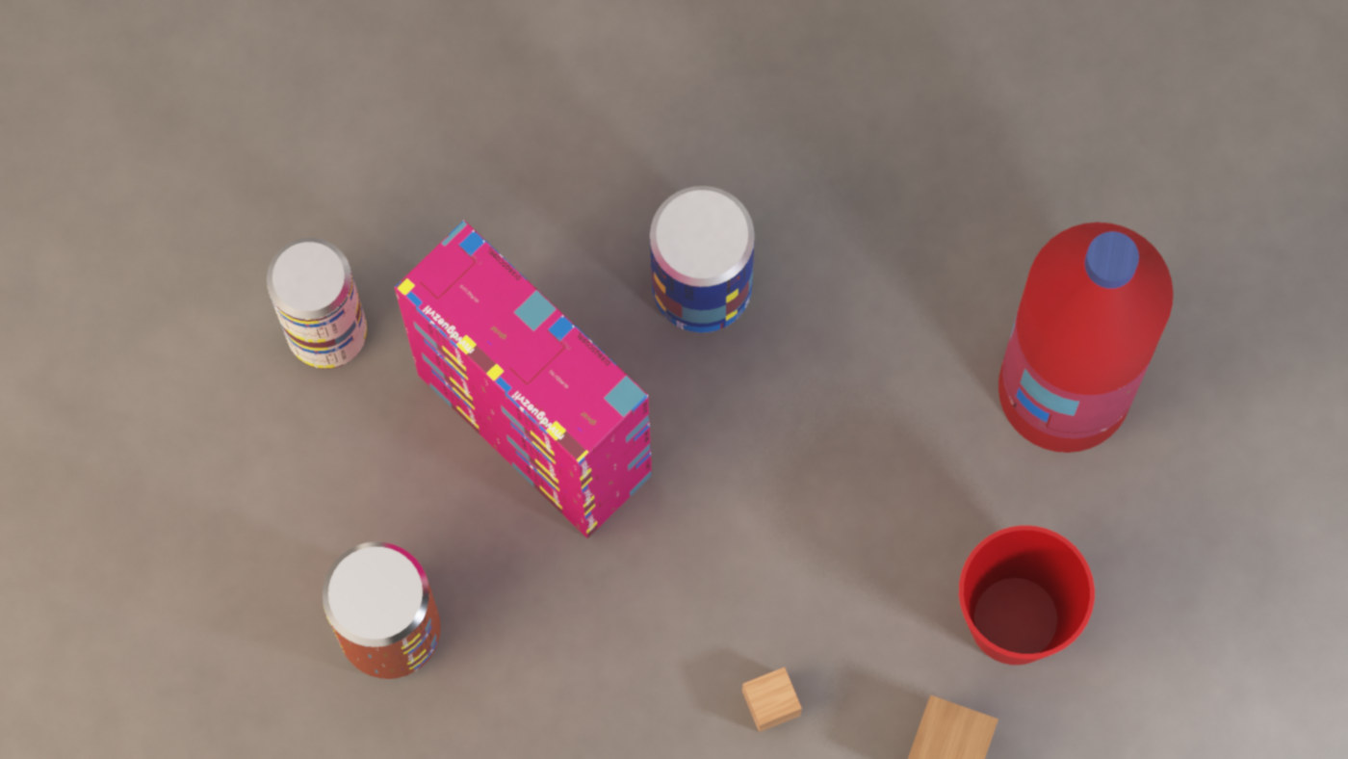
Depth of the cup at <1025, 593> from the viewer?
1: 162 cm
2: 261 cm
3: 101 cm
2
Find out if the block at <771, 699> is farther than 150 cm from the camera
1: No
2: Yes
2
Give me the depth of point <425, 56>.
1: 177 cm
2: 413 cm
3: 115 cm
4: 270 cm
4
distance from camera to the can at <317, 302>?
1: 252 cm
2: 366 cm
1
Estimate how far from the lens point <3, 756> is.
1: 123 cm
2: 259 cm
2
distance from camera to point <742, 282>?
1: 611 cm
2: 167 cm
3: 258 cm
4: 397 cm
3
